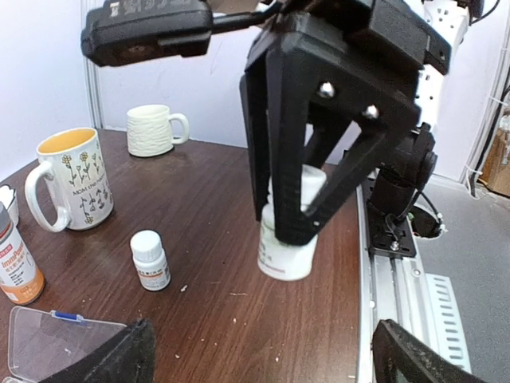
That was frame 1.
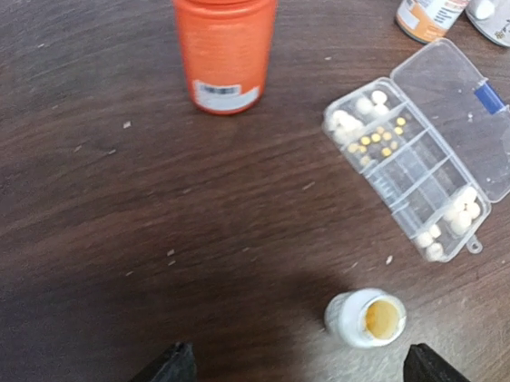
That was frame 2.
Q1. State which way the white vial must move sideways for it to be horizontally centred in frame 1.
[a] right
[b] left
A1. a

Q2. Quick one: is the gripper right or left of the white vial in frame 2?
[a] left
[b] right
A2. a

